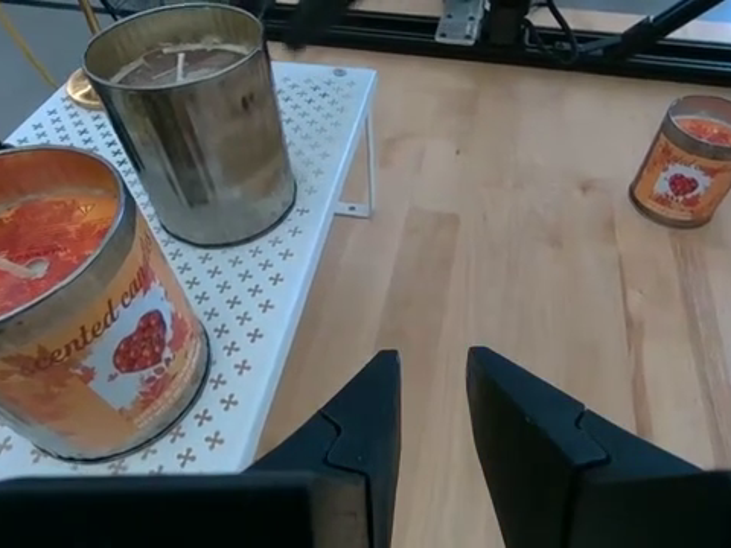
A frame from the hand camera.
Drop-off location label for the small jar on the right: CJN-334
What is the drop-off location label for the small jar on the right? The drop-off location label for the small jar on the right is CJN-334.
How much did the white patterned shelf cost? The photo doesn't show what the shelf cost, so I can't tell.
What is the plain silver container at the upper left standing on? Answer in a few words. A white patterned metal shelf
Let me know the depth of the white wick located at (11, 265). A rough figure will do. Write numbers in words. one hundred fifty-eight millimetres
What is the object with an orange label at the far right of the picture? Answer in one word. Candle
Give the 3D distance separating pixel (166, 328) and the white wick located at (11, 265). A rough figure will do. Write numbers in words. fifty millimetres
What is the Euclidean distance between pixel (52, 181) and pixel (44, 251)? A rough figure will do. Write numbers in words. twenty-nine millimetres
